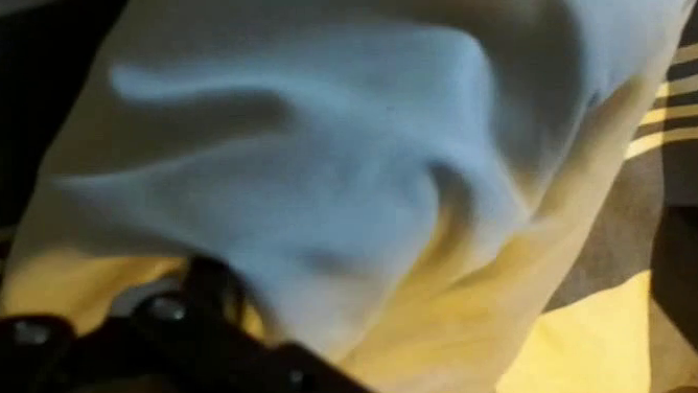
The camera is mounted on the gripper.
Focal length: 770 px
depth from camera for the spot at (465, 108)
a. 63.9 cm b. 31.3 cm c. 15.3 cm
c

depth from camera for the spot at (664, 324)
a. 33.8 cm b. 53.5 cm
a

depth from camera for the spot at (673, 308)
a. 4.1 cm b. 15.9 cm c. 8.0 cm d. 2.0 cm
b

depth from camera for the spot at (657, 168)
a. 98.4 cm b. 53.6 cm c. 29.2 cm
c

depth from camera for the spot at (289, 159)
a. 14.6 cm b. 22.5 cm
a

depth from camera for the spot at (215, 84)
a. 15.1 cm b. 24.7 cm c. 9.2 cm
a

